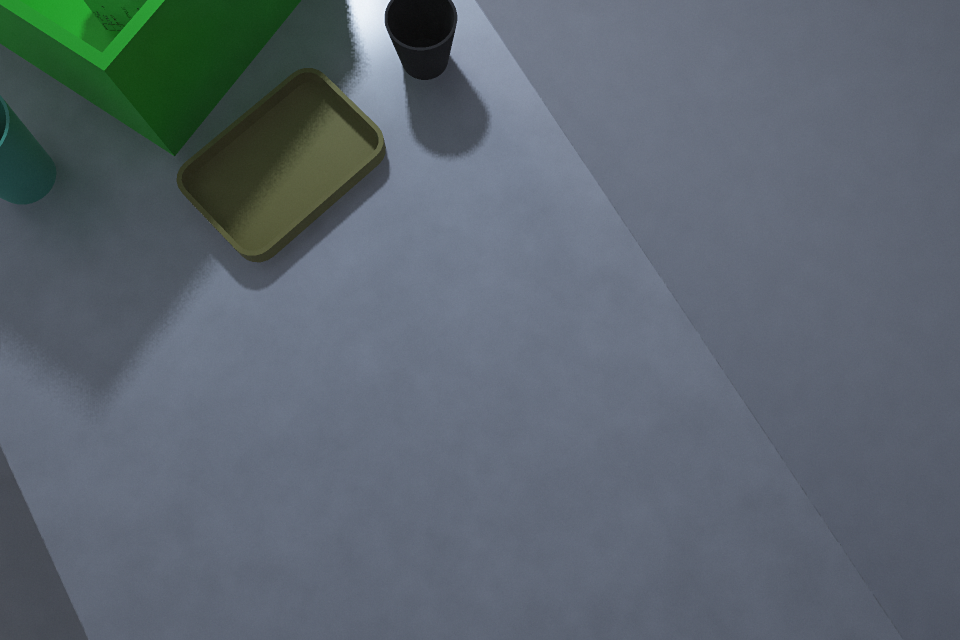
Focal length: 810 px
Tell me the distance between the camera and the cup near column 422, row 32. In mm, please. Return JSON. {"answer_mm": 880}
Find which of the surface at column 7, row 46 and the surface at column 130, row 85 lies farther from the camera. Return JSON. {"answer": "surface at column 7, row 46"}
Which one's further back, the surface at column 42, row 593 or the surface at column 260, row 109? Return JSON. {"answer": "surface at column 42, row 593"}
